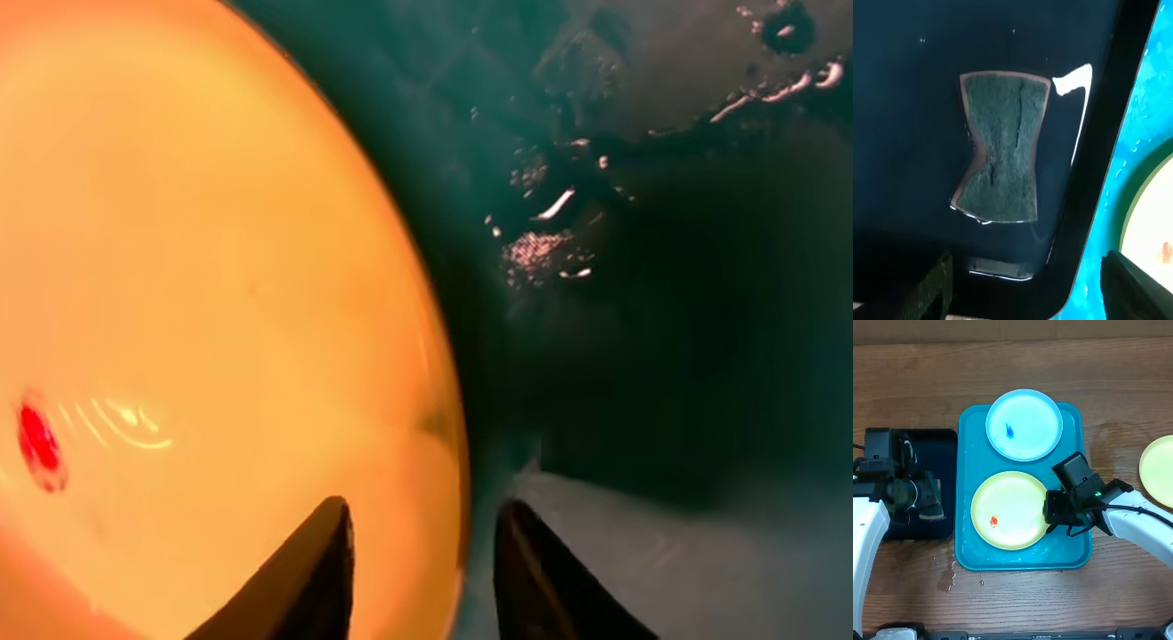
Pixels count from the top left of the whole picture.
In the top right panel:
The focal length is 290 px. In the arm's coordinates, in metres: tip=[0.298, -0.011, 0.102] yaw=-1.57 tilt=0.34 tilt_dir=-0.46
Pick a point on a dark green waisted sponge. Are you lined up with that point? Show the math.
Dark green waisted sponge: pixel (1000, 146)
Going straight down, the gripper lands at: (1006, 191)
Gap right in the image ≈ -0.004 m
Gap up in the image ≈ 0.029 m
Image right, in the arm's axes = (cos(yaw), sin(yaw)) = (cos(-1.57), sin(-1.57)) = (0.001, -1.000)
Image up, in the arm's axes = (-sin(yaw), cos(yaw)) = (1.000, 0.001)
Move = gap right · image right + gap up · image up = -0.004 · (0.001, -1.000) + 0.029 · (1.000, 0.001) = (0.029, 0.004) m
New position = tip + move = (0.298, -0.011) + (0.029, 0.004) = (0.327, -0.007) m
Distance to move = √(0.029² + 0.004²) = 0.029 m
Lined up (within 0.02 m)? 0.029 ≥ 0.02, so no
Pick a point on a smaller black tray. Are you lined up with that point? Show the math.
Smaller black tray: pixel (876, 106)
Going straight down, the gripper lands at: (1006, 191)
Gap right in the image ≈ -0.080 m
Gap up in the image ≈ 0.053 m
Image right, in the arm's axes = (cos(yaw), sin(yaw)) = (cos(-1.57), sin(-1.57)) = (0.001, -1.000)
Image up, in the arm's axes = (-sin(yaw), cos(yaw)) = (1.000, 0.001)
Move = gap right · image right + gap up · image up = -0.080 · (0.001, -1.000) + 0.053 · (1.000, 0.001) = (0.053, 0.080) m
New position = tip + move = (0.298, -0.011) + (0.053, 0.080) = (0.351, 0.069) m
Distance to move = √(0.053² + 0.080²) = 0.096 m
Lined up (within 0.02 m)? 0.096 ≥ 0.02, so no
